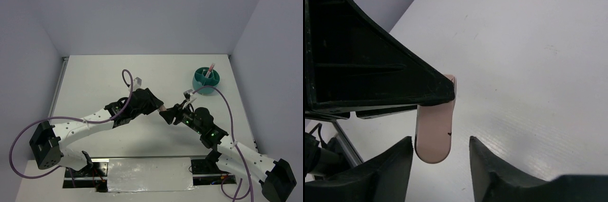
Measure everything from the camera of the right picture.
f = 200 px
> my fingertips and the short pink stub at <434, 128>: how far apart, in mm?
23 mm
